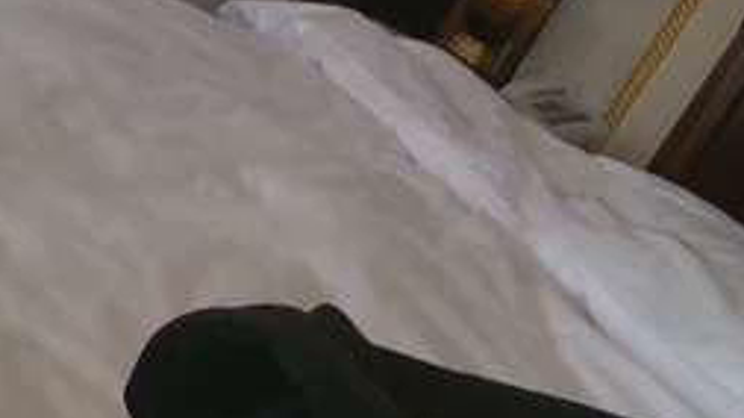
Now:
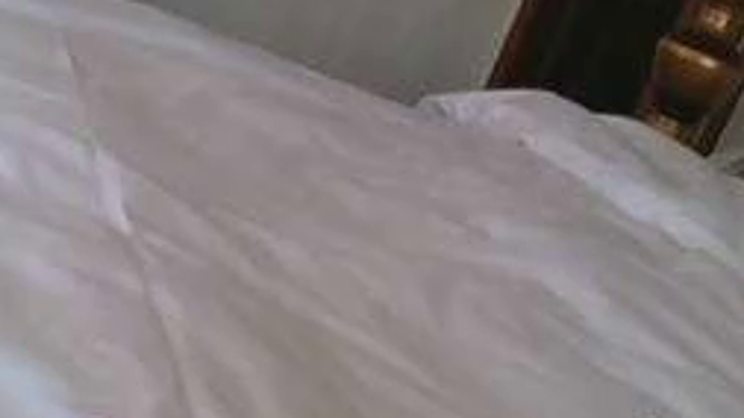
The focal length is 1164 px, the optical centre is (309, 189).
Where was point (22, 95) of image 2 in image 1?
out of view
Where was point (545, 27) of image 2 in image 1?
out of view
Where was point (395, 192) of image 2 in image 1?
[163, 143]
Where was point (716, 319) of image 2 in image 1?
[481, 303]
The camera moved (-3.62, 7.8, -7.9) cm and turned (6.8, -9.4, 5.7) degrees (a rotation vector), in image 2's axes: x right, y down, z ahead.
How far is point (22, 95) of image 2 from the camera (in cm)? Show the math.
In image 1: out of view, so can't triangulate
Depth ≈ 84.3 cm
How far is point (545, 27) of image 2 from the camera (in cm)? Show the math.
In image 1: out of view, so can't triangulate
Depth ≈ 384.2 cm
